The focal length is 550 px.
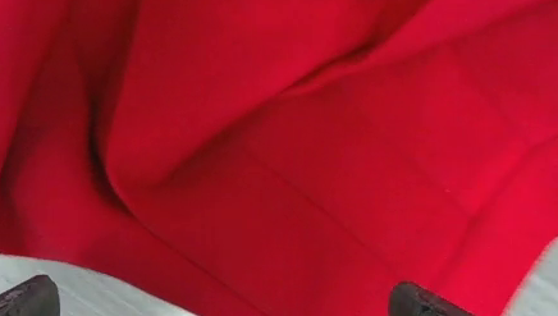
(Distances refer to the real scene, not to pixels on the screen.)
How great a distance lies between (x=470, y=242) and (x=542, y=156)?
0.043 meters

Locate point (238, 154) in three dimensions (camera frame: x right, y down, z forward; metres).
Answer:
(-0.016, -0.001, 0.211)

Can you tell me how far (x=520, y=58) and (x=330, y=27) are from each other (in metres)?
0.074

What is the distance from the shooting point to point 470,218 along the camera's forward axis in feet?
0.718

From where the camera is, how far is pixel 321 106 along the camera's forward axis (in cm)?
22.1

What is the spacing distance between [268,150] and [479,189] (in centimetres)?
8.4

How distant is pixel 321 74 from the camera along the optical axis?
8.55 inches

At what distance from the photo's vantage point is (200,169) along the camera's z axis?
206 millimetres

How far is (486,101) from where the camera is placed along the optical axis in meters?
0.226

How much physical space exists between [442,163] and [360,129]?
0.035m

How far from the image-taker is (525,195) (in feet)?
0.724

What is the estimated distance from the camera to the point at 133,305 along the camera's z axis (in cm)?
32.1

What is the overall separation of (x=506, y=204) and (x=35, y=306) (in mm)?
176

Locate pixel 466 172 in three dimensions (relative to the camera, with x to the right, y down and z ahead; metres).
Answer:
(0.073, 0.006, 0.223)

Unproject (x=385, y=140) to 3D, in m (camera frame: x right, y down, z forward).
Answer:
(0.041, -0.007, 0.224)

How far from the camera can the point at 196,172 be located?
0.205 m

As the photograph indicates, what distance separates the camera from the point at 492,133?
22.5cm
